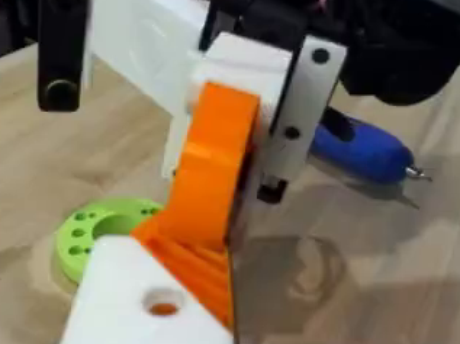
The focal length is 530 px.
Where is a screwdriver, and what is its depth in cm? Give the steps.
Position in the image: (370, 156)
Edge pixels: (361, 178), (384, 131)
Size in the image = sqrt((384 - 361)^2 + (178 - 131)^2) = 52 px
Actual size: about 4.7 cm
Depth = focal length * actual size / size in the image = 530 * 4.7 / 52 = 47.9 cm
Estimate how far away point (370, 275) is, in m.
0.390
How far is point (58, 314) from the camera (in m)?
0.354
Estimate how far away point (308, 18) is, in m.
0.233
